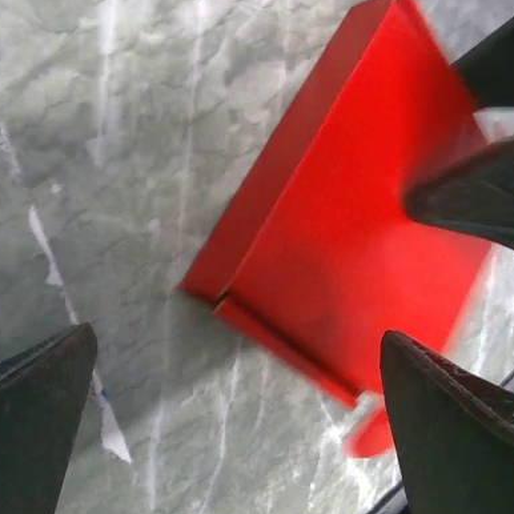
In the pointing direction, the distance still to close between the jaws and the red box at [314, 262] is 2.9 cm.
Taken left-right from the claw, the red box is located 2.5 cm to the right.
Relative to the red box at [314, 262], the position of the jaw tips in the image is lower.
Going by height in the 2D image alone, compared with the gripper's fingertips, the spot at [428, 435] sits lower.
